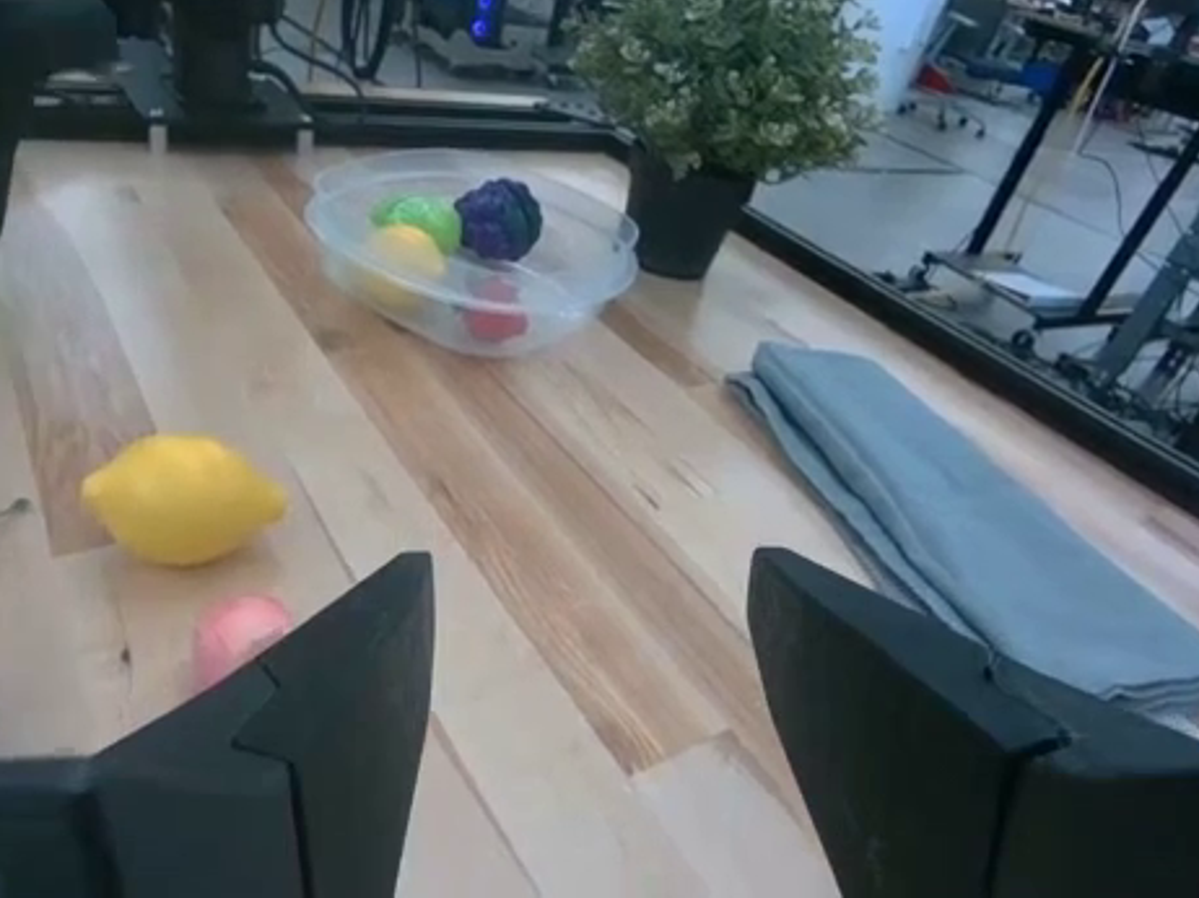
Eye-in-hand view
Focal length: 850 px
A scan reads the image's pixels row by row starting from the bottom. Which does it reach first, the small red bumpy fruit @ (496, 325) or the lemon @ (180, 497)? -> the lemon
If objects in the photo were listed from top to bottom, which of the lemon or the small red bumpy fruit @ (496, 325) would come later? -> the lemon
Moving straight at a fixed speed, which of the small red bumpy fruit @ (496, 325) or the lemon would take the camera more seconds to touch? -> the small red bumpy fruit
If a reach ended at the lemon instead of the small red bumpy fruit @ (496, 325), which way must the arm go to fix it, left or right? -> right
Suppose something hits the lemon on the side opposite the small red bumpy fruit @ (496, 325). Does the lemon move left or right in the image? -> right
